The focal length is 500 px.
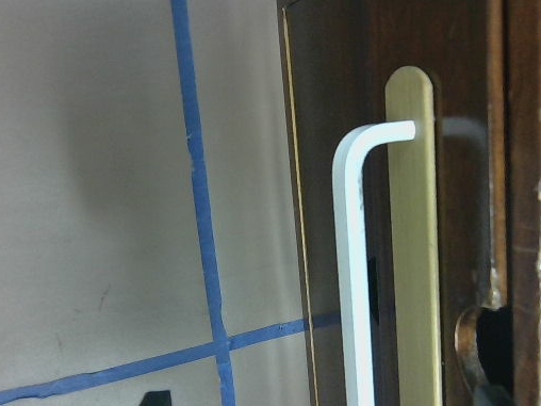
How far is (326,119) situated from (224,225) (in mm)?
110

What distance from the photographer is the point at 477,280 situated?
180mm

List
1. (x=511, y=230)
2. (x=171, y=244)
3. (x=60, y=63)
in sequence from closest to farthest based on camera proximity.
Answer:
(x=511, y=230)
(x=60, y=63)
(x=171, y=244)

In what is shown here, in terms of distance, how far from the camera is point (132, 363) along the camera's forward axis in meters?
0.348

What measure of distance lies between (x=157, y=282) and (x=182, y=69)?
0.143m

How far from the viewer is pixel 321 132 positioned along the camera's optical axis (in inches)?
11.85

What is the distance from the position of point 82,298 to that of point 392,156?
228 mm

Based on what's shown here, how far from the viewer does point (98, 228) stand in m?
0.326

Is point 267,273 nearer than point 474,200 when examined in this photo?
No

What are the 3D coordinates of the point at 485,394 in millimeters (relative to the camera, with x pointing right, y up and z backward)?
(57, -51, -128)

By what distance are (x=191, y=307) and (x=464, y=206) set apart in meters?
0.228

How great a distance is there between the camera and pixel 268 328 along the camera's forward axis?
37.7 cm

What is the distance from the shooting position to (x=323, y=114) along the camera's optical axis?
0.964ft

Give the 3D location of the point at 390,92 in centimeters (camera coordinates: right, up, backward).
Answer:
(5.1, 4.7, -21.3)

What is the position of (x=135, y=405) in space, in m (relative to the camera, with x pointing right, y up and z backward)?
(-0.096, -0.145, -0.354)

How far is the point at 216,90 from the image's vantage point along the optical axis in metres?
0.335

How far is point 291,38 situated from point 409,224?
170 mm

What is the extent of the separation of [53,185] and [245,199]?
0.405 feet

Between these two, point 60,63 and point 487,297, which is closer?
point 487,297

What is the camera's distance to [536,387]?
0.577 feet

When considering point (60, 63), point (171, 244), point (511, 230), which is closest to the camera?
point (511, 230)

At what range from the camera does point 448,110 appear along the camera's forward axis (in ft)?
0.604

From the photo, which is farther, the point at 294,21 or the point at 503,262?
the point at 294,21
